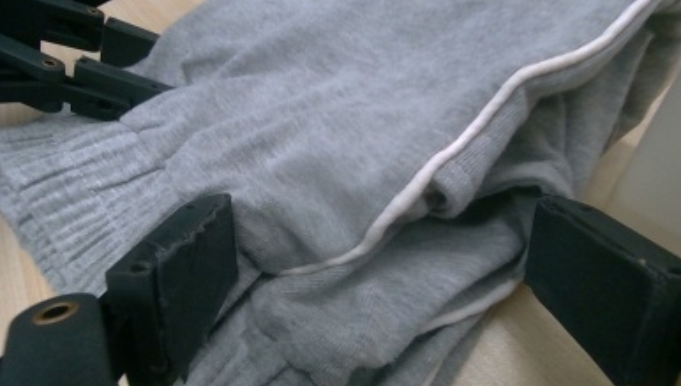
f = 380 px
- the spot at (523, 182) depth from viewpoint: 8.7 cm
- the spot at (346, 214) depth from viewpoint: 8.1 cm
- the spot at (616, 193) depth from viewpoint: 10.0 cm
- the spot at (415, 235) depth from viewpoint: 9.4 cm
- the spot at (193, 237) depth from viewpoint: 7.2 cm
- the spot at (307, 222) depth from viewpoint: 8.5 cm
